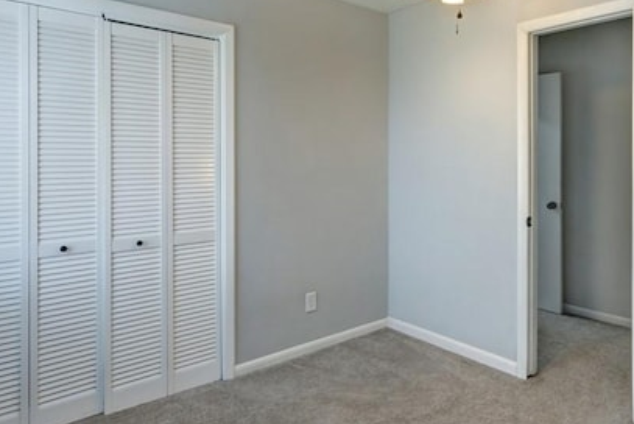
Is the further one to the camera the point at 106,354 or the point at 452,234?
the point at 452,234

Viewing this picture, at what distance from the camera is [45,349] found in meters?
2.53

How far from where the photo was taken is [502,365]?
9.68 ft

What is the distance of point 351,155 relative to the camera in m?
3.50

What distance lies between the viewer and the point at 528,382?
2.78m

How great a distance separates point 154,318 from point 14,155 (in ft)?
3.51

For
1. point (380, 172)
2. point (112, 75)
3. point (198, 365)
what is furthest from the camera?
point (380, 172)

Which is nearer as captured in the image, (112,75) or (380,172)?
(112,75)

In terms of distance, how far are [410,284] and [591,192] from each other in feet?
5.51

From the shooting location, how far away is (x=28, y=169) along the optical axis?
2.39m

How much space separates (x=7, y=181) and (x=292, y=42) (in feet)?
5.64

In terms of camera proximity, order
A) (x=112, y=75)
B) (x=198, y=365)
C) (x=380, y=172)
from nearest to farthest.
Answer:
(x=112, y=75) < (x=198, y=365) < (x=380, y=172)

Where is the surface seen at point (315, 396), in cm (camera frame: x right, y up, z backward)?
(1, -100, -280)

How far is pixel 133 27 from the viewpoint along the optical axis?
258cm

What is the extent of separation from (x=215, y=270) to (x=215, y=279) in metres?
0.05

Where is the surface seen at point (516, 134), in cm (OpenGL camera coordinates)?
(119, 46, -275)

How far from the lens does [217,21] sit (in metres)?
2.83

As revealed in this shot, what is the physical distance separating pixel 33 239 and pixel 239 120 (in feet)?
3.88

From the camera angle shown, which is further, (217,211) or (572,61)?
(572,61)

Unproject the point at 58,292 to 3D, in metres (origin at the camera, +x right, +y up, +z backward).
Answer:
(-1.20, -0.36, -2.54)

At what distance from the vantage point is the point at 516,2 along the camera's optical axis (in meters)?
2.67

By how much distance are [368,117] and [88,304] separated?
2103 mm

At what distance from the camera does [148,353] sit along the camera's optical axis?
2830mm
